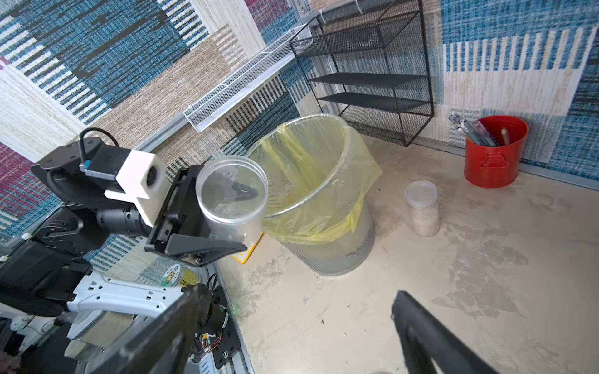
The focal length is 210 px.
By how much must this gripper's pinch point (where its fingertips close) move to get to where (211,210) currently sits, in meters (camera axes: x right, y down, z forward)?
(-0.082, -0.028, 0.109)

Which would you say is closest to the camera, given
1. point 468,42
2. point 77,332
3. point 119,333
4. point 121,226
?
point 121,226

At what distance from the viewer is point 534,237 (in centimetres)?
38.3

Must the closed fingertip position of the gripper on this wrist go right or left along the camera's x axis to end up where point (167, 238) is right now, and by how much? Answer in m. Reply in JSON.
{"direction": "left", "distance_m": 0.144}

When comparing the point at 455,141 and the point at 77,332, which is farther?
the point at 77,332

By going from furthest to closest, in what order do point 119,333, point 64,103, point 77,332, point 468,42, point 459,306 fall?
point 119,333, point 77,332, point 64,103, point 468,42, point 459,306

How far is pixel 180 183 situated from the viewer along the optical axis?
0.856ft

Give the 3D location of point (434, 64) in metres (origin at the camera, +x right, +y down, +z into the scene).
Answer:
(0.333, -0.269, 0.505)

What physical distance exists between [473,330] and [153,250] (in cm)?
48.8

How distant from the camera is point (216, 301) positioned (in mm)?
623

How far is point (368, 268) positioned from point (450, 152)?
0.382 m

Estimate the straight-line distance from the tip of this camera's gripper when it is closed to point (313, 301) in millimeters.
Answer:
457

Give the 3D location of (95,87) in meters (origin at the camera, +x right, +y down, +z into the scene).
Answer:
(-0.500, -0.227, 0.525)

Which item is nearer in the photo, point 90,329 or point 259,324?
point 259,324

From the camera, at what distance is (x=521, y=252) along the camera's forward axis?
1.242 feet

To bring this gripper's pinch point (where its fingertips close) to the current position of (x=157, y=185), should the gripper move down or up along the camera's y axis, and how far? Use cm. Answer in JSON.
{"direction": "up", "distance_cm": 5.0}

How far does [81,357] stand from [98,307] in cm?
54.7

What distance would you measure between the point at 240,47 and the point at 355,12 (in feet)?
1.139

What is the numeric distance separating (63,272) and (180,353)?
1.699ft

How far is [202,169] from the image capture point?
7.97 inches

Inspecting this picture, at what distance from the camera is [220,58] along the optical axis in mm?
639

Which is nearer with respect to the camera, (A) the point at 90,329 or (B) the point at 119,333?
(A) the point at 90,329

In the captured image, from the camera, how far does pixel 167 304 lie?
0.466 metres

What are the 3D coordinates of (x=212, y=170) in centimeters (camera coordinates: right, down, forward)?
(-8.1, -1.3, 20.4)

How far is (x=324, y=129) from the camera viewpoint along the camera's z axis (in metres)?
0.469

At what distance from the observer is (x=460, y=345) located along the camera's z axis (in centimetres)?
6.5

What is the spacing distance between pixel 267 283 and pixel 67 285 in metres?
0.412
